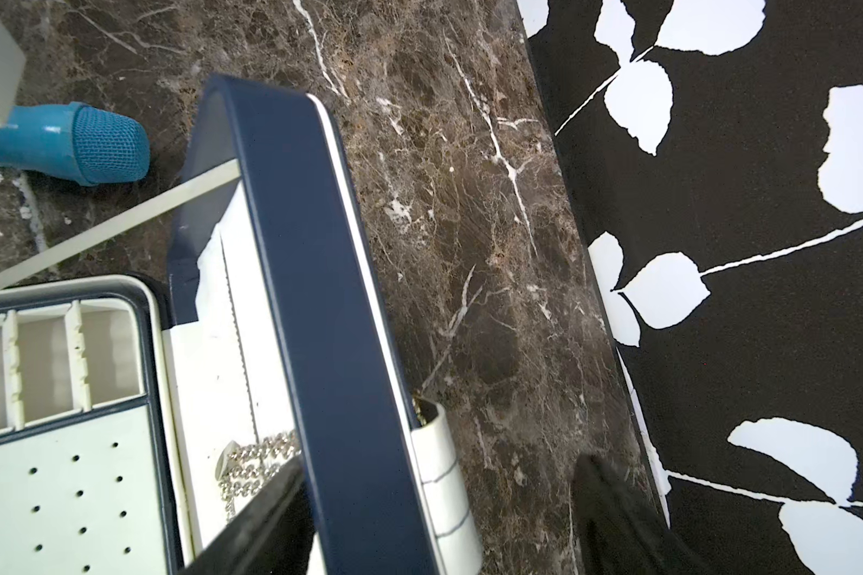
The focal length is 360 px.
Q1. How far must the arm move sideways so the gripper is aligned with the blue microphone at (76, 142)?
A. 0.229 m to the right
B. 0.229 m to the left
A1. B.

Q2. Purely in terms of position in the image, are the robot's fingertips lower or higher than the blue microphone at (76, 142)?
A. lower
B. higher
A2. A.

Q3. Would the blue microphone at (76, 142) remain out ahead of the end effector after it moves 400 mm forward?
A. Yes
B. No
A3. B.

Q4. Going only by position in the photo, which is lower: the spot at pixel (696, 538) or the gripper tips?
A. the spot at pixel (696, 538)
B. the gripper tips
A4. A.

